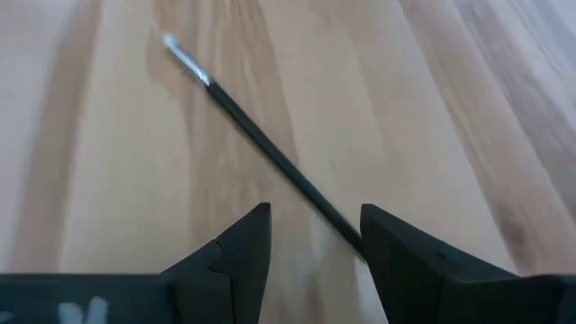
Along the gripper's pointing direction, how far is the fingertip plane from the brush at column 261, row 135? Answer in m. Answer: 0.030
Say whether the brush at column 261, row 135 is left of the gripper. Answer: Yes
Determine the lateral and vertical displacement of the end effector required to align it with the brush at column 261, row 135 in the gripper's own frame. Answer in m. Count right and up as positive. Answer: -0.023, 0.021
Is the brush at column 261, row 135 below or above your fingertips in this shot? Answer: Above
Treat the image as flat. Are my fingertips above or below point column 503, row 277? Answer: Above
